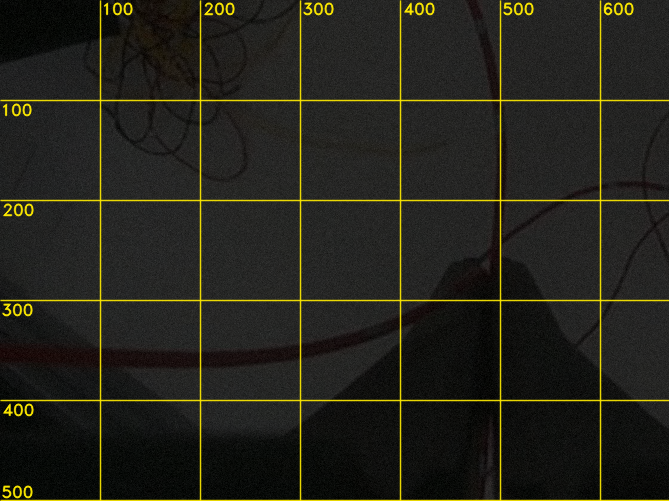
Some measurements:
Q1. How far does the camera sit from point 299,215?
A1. 50.8 cm

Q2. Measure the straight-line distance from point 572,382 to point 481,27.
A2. 39.7 cm

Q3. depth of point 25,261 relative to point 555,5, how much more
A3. 14.0 cm

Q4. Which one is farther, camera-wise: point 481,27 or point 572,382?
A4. point 481,27

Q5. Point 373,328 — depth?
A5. 47.8 cm

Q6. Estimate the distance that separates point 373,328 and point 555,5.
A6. 18.7 cm

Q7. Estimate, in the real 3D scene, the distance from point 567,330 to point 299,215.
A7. 15.7 cm

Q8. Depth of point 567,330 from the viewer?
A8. 43.8 cm

